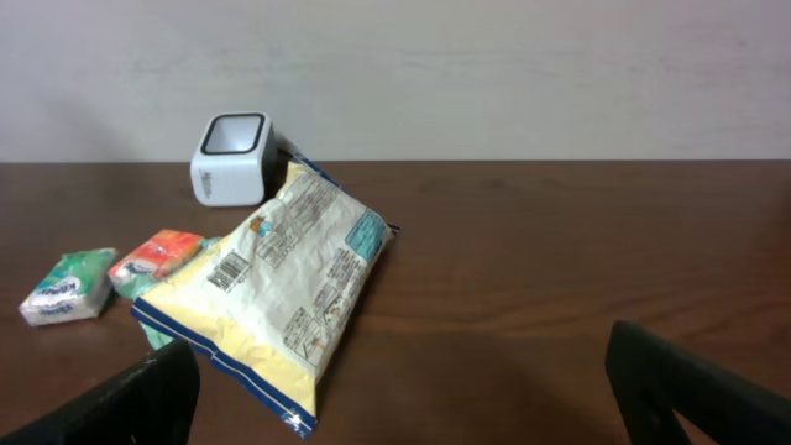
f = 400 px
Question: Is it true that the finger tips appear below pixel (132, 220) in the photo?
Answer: Yes

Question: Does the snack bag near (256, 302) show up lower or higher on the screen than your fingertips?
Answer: Higher

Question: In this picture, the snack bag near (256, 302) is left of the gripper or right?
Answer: Left

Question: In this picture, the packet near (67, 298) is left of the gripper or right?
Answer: Left

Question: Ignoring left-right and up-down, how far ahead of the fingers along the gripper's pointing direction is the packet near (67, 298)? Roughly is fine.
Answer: Approximately 20 cm

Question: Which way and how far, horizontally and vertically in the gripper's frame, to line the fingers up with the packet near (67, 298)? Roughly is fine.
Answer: Left: 27 cm, then down: 12 cm

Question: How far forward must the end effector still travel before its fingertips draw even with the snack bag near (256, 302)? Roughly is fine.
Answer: Approximately 14 cm

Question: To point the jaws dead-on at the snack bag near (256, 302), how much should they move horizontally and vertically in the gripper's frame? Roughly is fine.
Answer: Left: 9 cm, then down: 8 cm

